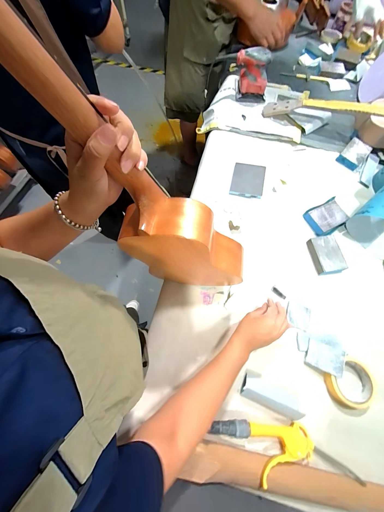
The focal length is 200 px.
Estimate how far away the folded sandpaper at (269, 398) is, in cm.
42.5
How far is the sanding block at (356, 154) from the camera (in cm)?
68.1
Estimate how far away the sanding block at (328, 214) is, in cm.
59.1
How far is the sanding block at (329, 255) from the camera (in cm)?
55.0
